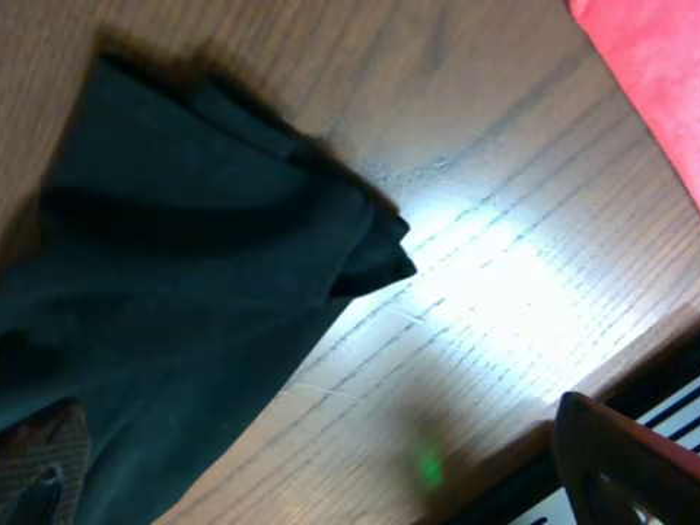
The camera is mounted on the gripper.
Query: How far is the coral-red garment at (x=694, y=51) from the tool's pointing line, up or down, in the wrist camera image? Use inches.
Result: Up: 2.7 inches
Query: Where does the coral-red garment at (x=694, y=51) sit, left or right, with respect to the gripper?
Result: Right
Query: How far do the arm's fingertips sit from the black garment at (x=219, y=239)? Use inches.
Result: 5.0 inches
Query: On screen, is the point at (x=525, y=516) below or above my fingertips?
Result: Below
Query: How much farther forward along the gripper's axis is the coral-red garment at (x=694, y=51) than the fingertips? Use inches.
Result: 5.1 inches
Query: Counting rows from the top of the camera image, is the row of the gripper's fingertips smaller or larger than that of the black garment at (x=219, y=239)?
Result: Larger
